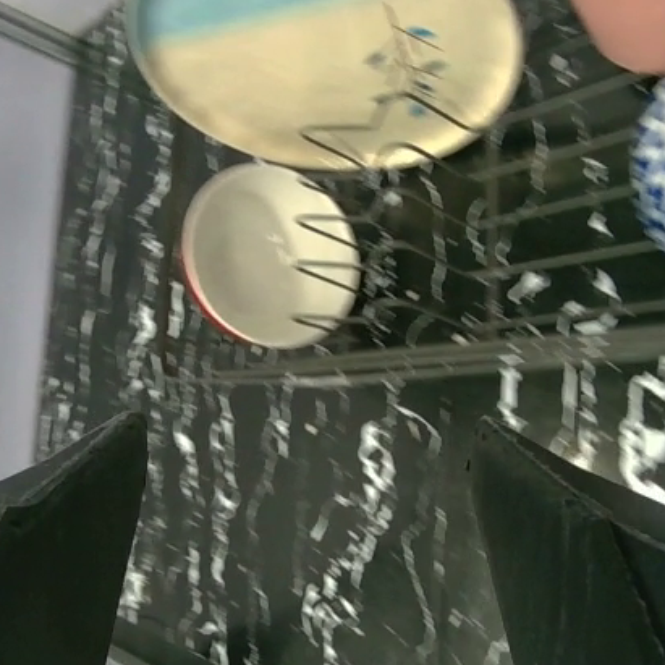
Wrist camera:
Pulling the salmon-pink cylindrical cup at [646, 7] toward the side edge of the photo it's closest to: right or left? right
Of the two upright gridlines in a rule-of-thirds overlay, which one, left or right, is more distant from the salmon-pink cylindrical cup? left
